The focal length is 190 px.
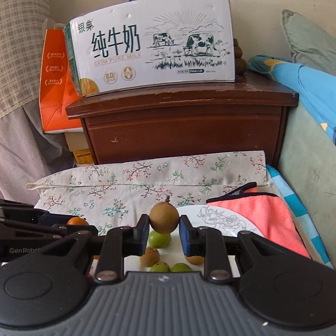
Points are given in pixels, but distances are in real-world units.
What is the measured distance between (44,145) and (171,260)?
0.523m

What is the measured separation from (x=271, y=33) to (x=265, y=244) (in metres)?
0.756

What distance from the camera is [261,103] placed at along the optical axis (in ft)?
1.070

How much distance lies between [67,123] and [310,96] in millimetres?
579

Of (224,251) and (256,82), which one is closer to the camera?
(224,251)

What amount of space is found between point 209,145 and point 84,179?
28.7 cm

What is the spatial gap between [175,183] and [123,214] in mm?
123

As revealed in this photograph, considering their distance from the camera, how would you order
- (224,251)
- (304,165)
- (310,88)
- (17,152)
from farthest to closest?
1. (17,152)
2. (304,165)
3. (310,88)
4. (224,251)

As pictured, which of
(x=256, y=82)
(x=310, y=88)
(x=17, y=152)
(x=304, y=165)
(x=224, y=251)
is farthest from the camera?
(x=17, y=152)

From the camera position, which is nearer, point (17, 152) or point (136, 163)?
point (136, 163)

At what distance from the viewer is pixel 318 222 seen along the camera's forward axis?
0.252 meters

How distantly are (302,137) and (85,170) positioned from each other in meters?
0.474

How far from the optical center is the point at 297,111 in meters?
0.319

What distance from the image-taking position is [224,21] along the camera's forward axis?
0.294 meters

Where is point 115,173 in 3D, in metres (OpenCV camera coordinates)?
(-0.112, 0.011, 0.401)

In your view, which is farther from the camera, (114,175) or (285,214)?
(114,175)

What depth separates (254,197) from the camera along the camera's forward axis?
281 mm

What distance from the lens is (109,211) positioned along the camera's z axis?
334 millimetres

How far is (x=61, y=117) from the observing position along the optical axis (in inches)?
18.47

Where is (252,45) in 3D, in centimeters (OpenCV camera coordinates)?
(31.6, -45.8, 56.0)

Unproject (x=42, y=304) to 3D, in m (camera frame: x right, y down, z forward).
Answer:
(-0.035, 0.038, 0.035)

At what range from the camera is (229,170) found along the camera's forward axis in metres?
0.386

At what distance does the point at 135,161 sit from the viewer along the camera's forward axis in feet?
1.420
